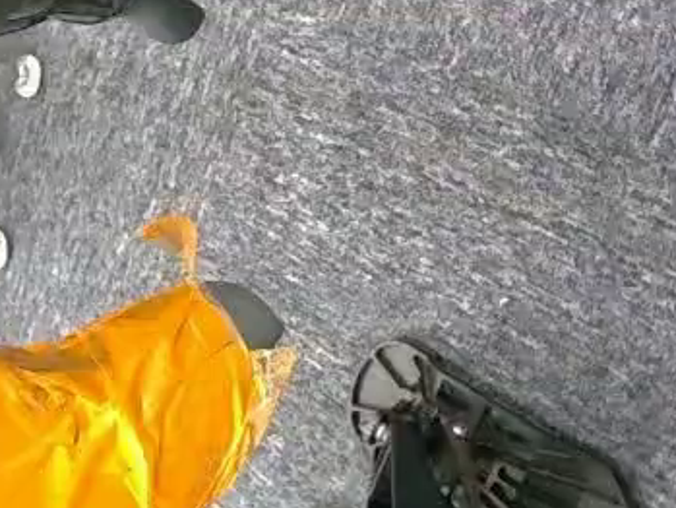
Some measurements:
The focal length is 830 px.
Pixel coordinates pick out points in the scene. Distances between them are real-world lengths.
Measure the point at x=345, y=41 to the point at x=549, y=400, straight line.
33.1 centimetres
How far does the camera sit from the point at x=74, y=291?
Maybe 90.2 centimetres.
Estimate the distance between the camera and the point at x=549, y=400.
Around 62.9 centimetres.
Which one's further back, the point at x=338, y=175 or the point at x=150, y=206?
The point at x=150, y=206 is further away.
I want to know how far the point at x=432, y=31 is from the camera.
Looks like 65.2 centimetres.
